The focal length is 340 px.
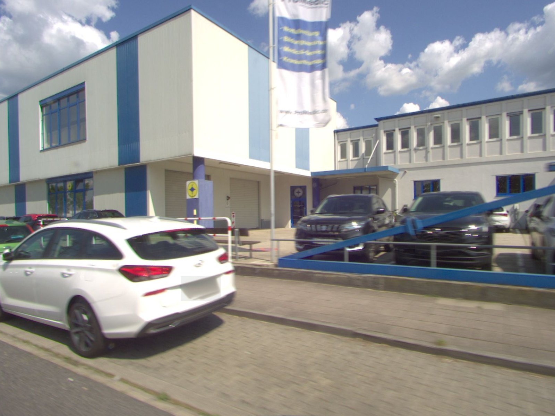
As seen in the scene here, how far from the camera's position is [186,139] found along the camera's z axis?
634 inches

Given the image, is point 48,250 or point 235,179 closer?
point 48,250

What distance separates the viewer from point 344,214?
8059 mm

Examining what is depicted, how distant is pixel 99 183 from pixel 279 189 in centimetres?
1263

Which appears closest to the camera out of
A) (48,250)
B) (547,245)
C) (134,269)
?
(134,269)

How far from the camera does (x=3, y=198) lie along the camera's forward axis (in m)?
29.4

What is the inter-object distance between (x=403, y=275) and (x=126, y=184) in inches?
687

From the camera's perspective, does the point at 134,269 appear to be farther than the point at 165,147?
No

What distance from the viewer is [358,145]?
31.0 meters

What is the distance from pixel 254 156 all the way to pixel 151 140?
5.47 meters

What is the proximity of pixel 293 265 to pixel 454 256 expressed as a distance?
119 inches

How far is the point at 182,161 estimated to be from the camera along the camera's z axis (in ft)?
64.0

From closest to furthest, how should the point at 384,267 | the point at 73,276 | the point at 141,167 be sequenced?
the point at 73,276, the point at 384,267, the point at 141,167

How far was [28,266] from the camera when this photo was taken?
455cm

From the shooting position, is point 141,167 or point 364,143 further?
point 364,143

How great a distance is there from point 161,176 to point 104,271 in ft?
52.3

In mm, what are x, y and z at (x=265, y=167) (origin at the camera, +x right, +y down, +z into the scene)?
(-716, -2273, 20264)

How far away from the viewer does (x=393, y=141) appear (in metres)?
24.2

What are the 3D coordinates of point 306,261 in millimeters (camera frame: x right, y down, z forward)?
(585, 1029, 6811)

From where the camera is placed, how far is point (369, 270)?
6142mm

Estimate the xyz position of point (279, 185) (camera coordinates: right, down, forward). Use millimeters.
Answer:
(194, -1708, 27271)

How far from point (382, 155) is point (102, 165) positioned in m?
18.4

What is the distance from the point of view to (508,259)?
8.25 m
